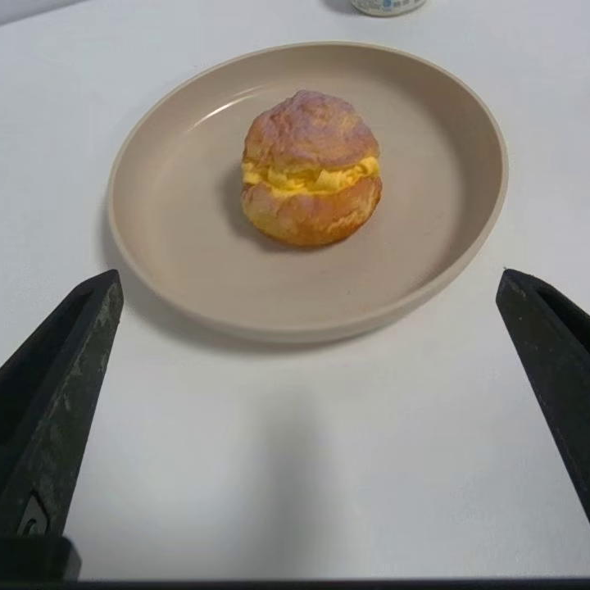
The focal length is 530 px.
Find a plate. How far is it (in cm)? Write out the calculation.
Pixel: (185, 247)
Edge pixels: (114, 241), (503, 144)
Apparent span = sqrt((503 - 114)**2 + (241 - 144)**2) = 401 px
Physical span ~ 20.1 cm
Depth = focal length * physical span / apparent span = 530 * 20.1 / 401 = 26.6 cm
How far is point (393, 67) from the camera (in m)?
0.320
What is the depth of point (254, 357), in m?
0.254
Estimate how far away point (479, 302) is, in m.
0.250
